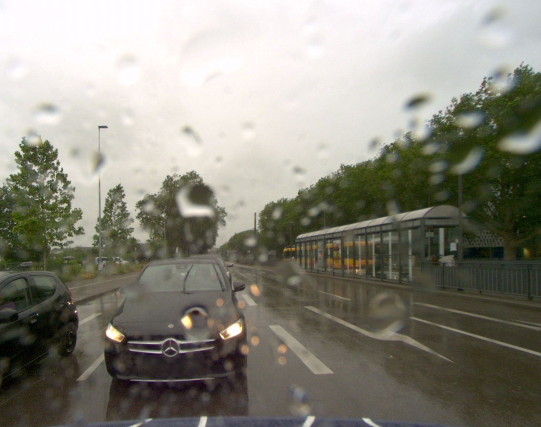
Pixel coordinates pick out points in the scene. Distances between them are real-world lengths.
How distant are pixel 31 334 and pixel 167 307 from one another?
1790mm

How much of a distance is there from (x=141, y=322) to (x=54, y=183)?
60.7 ft

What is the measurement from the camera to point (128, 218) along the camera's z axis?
30049mm

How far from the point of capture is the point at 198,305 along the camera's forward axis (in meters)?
4.14

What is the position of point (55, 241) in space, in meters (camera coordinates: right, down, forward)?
(-12.57, 1.47, 16.43)

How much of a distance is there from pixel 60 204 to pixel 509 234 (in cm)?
4443

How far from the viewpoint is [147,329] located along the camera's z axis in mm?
3288

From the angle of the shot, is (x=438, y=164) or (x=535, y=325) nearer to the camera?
(x=535, y=325)

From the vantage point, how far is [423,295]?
1224 cm

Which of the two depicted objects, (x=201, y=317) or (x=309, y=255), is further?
(x=309, y=255)

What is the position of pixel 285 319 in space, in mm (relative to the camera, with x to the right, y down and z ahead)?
(332, 2717, 8075)

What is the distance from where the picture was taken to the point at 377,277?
18.0 m

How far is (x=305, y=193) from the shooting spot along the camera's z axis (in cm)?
6939

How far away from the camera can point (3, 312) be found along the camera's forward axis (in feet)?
11.0

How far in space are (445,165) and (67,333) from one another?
4133 cm

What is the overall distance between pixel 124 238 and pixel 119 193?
4.44 metres

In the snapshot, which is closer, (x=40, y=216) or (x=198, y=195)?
(x=40, y=216)

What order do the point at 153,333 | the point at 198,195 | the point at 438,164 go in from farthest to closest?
the point at 198,195, the point at 438,164, the point at 153,333

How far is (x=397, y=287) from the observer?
565 inches

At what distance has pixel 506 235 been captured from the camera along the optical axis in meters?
40.7

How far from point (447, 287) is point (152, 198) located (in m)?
52.5

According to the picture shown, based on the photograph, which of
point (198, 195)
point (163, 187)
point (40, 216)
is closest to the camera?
point (40, 216)

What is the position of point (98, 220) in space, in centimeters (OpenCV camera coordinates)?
(-1631, 45, 2753)
